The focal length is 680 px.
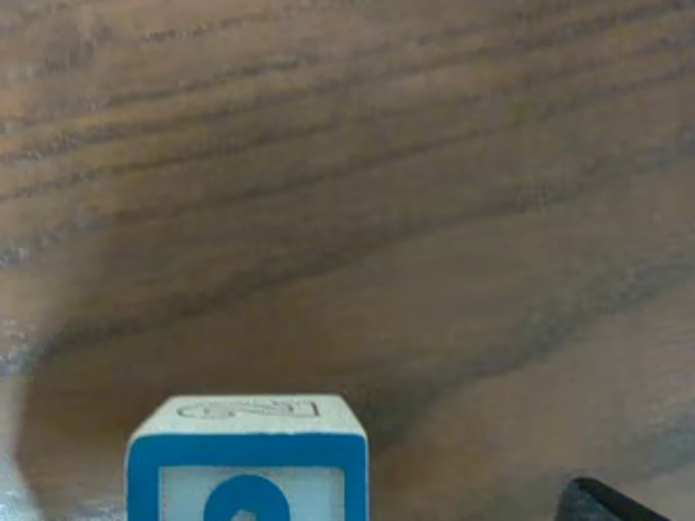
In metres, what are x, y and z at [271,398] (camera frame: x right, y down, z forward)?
(-0.012, 0.022, 0.107)

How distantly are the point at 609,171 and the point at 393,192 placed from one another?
3.5 cm

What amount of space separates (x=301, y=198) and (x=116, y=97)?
0.116 ft

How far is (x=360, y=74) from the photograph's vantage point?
0.12 metres

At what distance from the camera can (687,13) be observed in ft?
0.40

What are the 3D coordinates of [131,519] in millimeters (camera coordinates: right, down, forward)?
(-26, 31, 78)

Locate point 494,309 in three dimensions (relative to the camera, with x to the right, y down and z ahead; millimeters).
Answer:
(23, 8, 115)

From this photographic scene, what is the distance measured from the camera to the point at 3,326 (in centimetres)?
10.6

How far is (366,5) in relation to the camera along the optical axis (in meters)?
0.12

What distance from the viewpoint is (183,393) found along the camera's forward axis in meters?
0.11

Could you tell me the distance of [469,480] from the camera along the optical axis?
113 millimetres

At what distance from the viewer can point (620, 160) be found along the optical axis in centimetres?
11.9

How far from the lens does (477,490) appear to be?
0.372 feet

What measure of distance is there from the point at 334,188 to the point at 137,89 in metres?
0.04

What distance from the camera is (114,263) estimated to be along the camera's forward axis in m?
0.11

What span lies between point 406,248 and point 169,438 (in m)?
0.05

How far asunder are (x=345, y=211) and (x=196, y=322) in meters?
0.03
